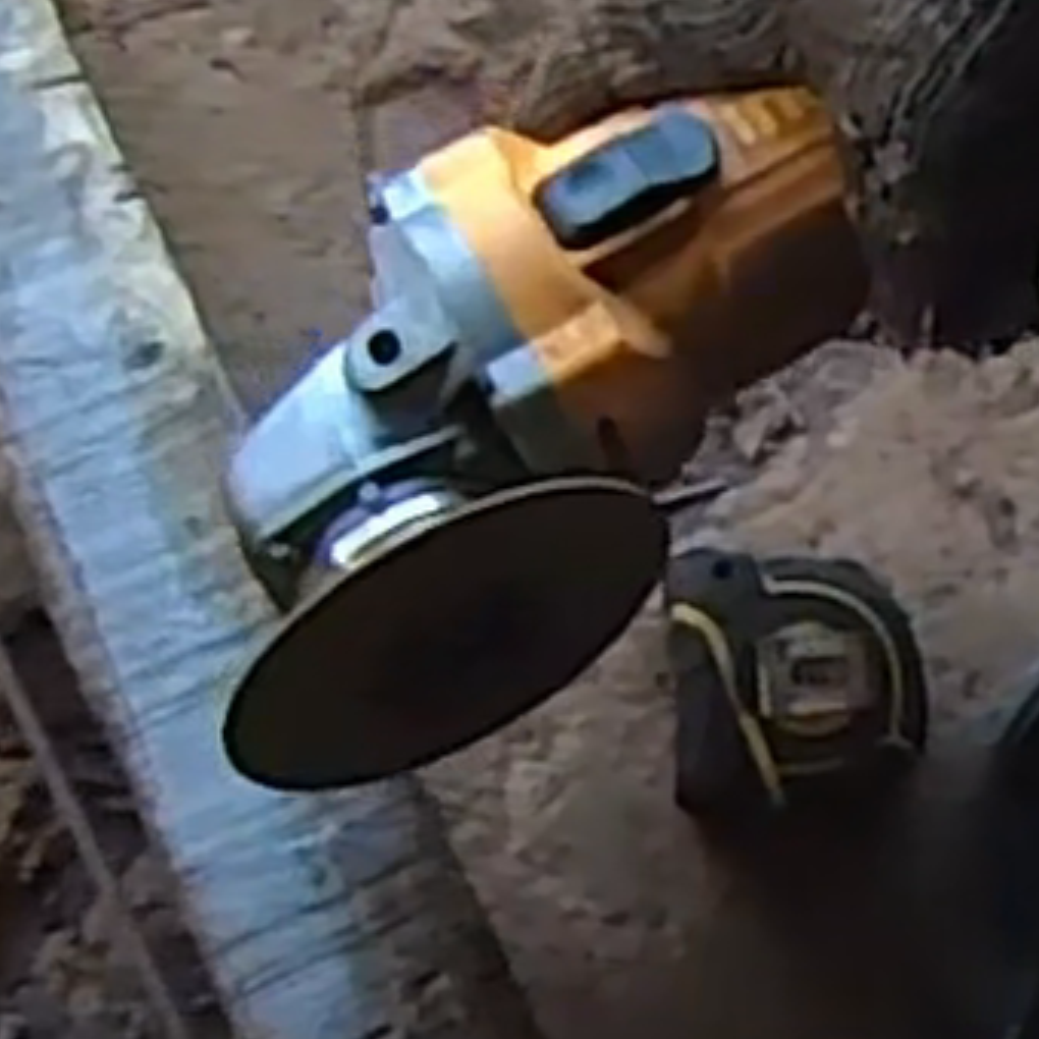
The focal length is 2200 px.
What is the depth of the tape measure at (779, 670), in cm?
50.8
